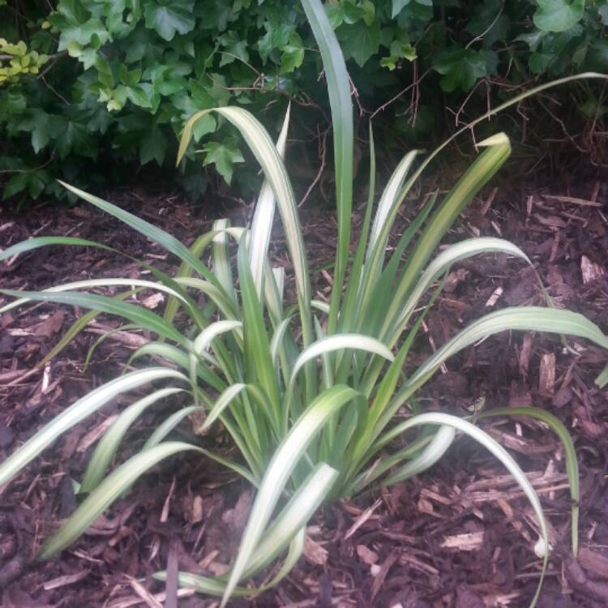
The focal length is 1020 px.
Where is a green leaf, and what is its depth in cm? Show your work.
Pixel: (109, 494)
Endpoints: (38, 556), (176, 441)
Size in the image = sqrt((176 - 38)^2 + (556 - 441)^2) = 180 px
Physical size: about 16.5 cm
Depth = focal length * physical size / size in the image = 1020 * 16.5 / 180 = 93.5 cm
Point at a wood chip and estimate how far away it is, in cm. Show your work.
Pixel: (65, 580)
Endpoints: (42, 588), (88, 572)
Size in the image = sqrt((88 - 42)^2 + (588 - 572)^2) = 49 px
Physical size: about 4.9 cm
Depth = focal length * physical size / size in the image = 1020 * 4.9 / 49 = 102.0 cm
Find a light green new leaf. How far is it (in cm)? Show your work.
Pixel: (265, 217)
Endpoints: (259, 297), (289, 104)
Size in the image = sqrt((289 - 259)^2 + (297 - 104)^2) = 195 px
Physical size: about 21.2 cm
Depth = focal length * physical size / size in the image = 1020 * 21.2 / 195 = 110.9 cm
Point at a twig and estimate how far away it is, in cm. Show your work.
Pixel: (320, 168)
Endpoints: (298, 207), (328, 129)
Size in the image = sqrt((328 - 298)^2 + (207 - 129)^2) = 84 px
Physical size: about 12.2 cm
Depth = focal length * physical size / size in the image = 1020 * 12.2 / 84 = 148.1 cm
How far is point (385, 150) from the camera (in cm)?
151.2
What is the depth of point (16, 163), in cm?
156.1
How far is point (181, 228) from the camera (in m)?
1.518
